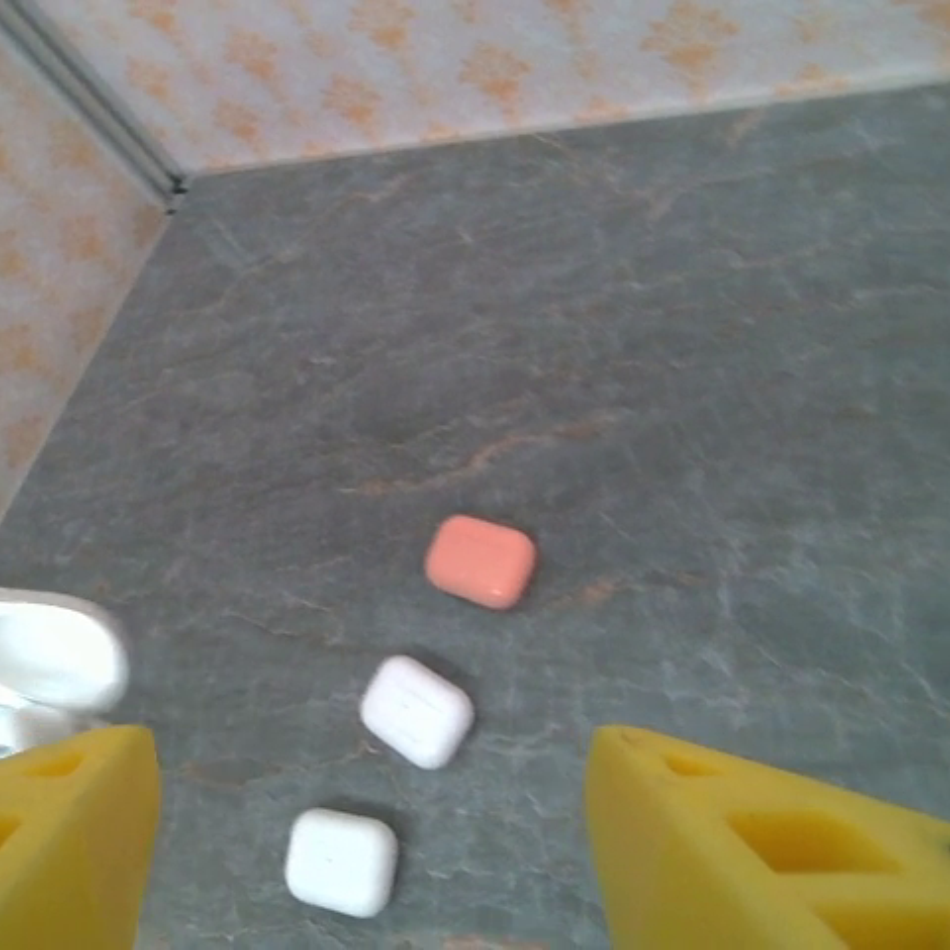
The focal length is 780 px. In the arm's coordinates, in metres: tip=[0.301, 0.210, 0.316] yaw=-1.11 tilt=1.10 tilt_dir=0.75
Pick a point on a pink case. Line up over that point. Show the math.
Pink case: at (479, 561)
Going straight down, the gripper lands at: (730, 897)
Gap right in the picture ≈ -0.087 m
Gap up in the picture ≈ 0.164 m
Picture right, in the arm's axes = (cos(yaw), sin(yaw)) = (cos(-1.11), sin(-1.11)) = (0.445, -0.896)
Picture up, in the arm's axes = (-sin(yaw), cos(yaw)) = (0.896, 0.445)
Move = gap right × picture right + gap up × picture up = -0.087 × (0.445, -0.896) + 0.164 × (0.896, 0.445) = (0.108, 0.151) m
Target = tip + move = (0.301, 0.210) + (0.108, 0.151) = (0.409, 0.361) m
Distance to move = √(0.108² + 0.151²) = 0.186 m
Lined up before moving (within 0.02 m)? 0.186 ≥ 0.02, so no
